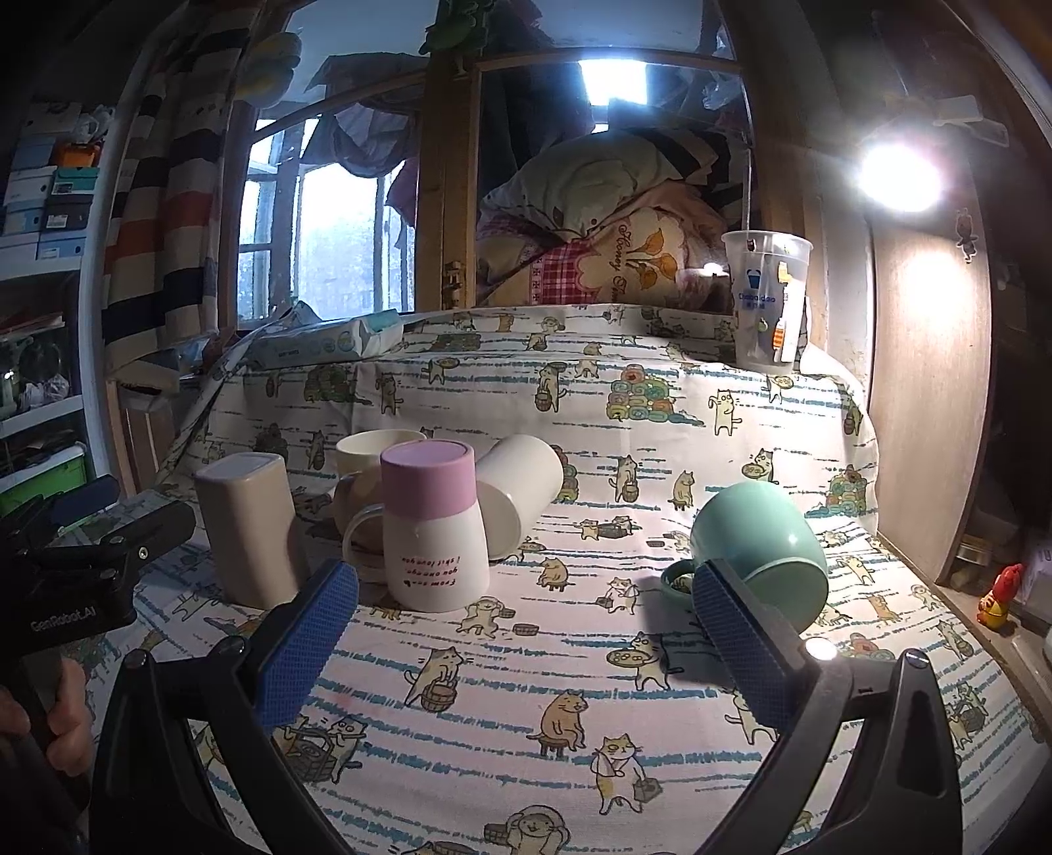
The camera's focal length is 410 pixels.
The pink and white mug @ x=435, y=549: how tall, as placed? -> It's 105 mm tall.
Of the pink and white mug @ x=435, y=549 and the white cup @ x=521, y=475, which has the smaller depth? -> The pink and white mug is in front.
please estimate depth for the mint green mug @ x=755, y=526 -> I'd estimate 217 mm.
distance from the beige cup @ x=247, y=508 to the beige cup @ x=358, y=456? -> ~102 mm
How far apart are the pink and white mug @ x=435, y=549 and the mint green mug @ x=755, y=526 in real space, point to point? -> Looks like 202 mm.
